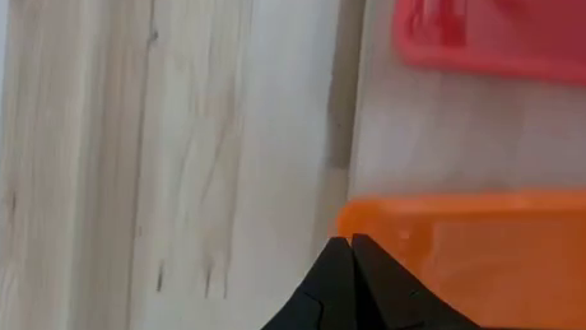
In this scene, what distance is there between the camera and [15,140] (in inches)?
9.00

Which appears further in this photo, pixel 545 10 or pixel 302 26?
pixel 302 26

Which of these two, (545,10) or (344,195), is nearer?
(545,10)

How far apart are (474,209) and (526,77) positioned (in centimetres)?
6.2

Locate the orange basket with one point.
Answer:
(526, 265)

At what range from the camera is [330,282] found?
76 mm

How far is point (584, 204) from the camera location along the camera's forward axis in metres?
0.179

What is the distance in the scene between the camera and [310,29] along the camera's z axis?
223mm

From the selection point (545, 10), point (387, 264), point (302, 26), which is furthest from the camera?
point (302, 26)

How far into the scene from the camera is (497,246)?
18.2cm

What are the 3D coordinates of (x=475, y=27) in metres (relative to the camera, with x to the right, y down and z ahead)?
(0.080, -0.060, 0.179)

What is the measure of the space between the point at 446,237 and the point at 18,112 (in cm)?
23.2

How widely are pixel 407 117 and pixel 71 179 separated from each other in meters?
0.180

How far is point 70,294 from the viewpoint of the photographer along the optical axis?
0.230 meters

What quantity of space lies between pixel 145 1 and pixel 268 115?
0.292ft

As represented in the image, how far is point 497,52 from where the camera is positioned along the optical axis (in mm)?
178

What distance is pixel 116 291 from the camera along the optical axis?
22.9 centimetres

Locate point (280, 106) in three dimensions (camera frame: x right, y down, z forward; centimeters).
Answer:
(-0.6, -3.1, 22.5)
